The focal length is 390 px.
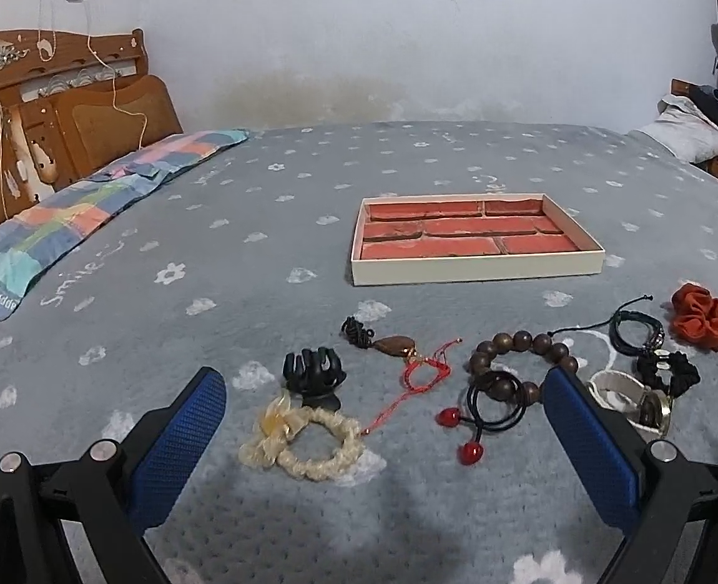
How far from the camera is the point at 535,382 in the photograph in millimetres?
297

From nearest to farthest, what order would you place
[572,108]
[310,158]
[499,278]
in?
[499,278] < [310,158] < [572,108]

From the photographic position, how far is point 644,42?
1.208 metres

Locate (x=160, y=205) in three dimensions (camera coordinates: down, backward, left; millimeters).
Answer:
(-197, -825, 481)

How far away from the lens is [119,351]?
37.0cm

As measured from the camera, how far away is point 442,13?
1.306 meters

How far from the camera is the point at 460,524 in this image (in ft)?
0.660

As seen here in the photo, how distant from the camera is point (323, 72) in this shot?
1489 millimetres

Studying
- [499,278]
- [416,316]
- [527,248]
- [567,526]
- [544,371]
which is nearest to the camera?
[567,526]

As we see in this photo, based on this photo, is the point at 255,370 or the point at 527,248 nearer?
the point at 255,370

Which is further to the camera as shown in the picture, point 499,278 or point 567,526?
point 499,278

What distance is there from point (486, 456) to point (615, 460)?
198mm

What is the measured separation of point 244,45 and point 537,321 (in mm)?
1700

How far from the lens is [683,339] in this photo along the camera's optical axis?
30.1cm

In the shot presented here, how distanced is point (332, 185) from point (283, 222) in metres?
0.219

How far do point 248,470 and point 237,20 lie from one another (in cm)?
179.9

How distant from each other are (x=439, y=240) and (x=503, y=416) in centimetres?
33.7

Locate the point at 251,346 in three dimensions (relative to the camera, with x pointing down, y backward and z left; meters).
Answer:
(0.056, -0.378, 0.108)

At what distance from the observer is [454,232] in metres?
0.581

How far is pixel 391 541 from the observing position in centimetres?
19.8

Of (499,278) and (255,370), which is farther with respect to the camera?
(499,278)

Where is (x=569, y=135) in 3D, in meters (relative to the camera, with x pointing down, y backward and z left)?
(-0.615, -1.280, -0.837)

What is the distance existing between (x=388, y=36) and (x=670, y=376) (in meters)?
1.627
